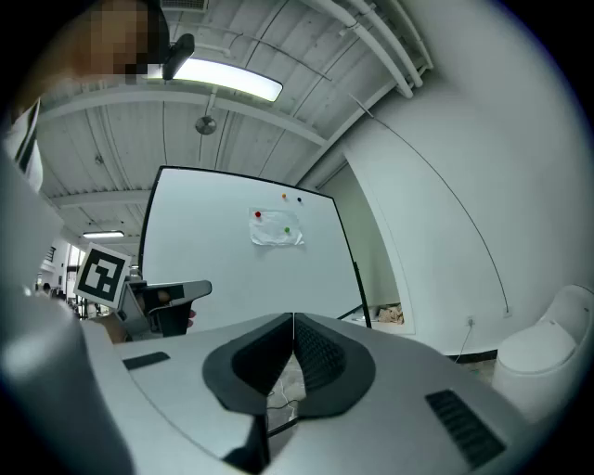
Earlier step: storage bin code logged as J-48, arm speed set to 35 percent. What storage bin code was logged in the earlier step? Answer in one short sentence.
The storage bin code was J-48.
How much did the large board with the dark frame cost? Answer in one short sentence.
I can't tell its price from the photo.
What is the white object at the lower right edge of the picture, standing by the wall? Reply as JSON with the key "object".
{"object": "toilet"}
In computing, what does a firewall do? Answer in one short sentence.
A firewall monitors network traffic and blocks connections that its rules don't allow.
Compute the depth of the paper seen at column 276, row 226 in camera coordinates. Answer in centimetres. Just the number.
74.7
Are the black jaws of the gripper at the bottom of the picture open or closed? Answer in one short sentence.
The gripper is closed, with its jaw tips touching.
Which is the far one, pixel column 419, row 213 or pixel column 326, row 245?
pixel column 419, row 213
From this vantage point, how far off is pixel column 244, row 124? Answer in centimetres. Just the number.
135.6
